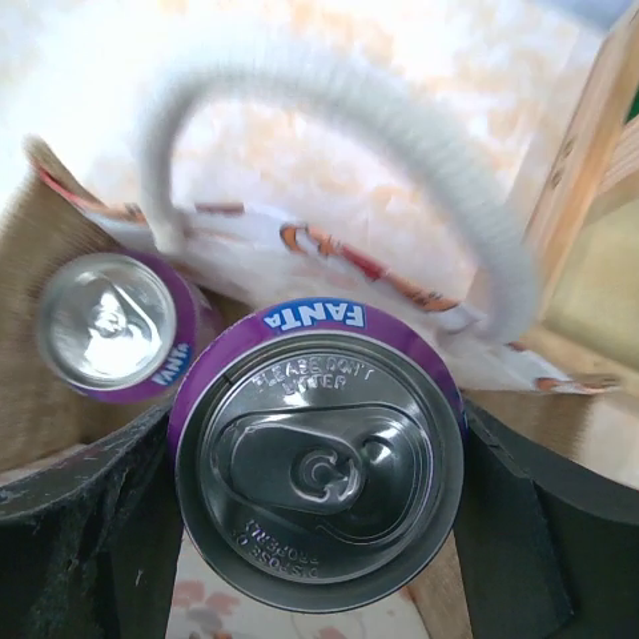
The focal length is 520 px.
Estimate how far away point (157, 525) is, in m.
0.100
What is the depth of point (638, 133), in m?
0.271
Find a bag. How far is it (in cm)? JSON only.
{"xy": [250, 252], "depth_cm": 21.1}
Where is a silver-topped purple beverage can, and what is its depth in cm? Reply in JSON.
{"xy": [318, 418], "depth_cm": 9.8}
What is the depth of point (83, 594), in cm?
7.0
